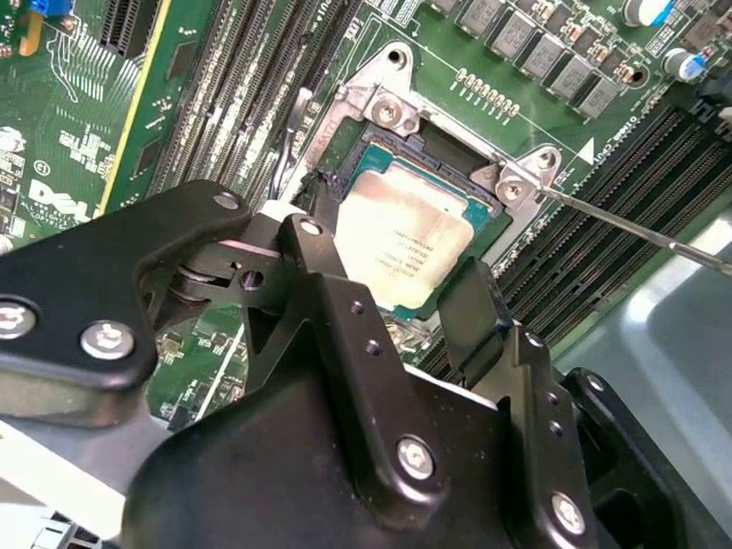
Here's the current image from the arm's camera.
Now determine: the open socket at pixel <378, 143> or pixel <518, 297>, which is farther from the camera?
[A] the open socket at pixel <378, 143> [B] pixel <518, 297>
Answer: [B]
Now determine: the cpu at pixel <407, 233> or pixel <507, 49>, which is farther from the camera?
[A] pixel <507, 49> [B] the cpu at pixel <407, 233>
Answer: [B]
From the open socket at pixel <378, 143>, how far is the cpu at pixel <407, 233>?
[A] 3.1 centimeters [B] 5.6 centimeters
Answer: [A]
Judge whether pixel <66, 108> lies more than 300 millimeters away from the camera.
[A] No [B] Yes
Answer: [A]
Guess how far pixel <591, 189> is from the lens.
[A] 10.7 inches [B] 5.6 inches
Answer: [B]
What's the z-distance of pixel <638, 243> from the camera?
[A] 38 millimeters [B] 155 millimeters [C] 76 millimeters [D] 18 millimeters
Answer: [B]
